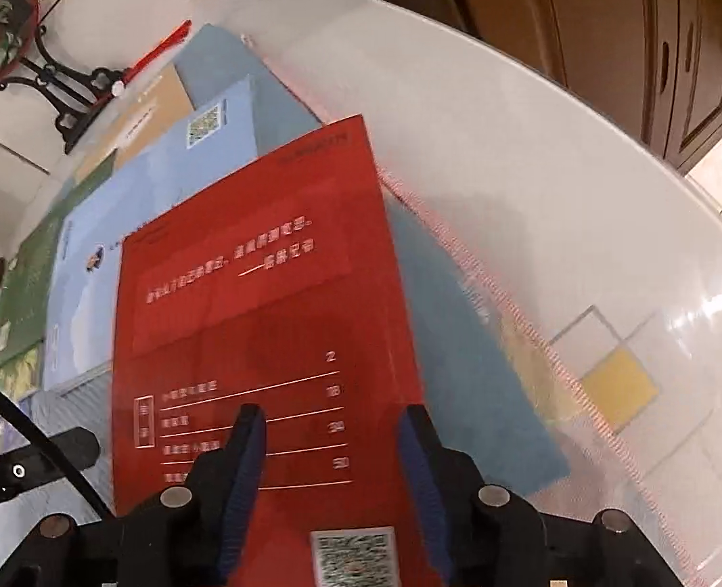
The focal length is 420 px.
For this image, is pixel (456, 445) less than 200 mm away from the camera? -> yes
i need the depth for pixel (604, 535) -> 63 mm
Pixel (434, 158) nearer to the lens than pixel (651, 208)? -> no
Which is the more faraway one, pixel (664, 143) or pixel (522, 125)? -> pixel (664, 143)
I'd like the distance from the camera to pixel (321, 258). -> 160 mm
